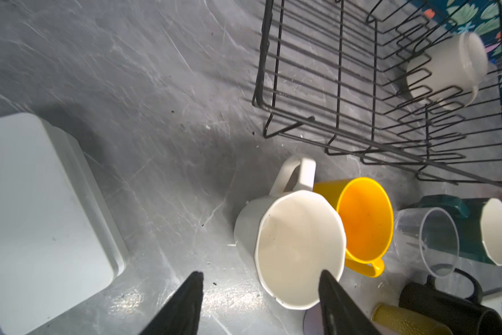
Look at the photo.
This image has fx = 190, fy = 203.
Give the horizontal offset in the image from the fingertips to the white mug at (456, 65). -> Right by 11.9 in
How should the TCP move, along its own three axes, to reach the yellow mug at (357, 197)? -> Right by 4.8 in, down by 1.7 in, forward by 5.4 in
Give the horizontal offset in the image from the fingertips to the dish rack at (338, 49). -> Right by 5.6 in
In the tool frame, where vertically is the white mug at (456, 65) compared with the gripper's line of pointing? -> Up by 3.7 in
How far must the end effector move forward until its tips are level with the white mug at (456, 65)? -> About 10.4 in
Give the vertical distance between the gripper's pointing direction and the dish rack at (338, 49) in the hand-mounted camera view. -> Up by 4.7 in
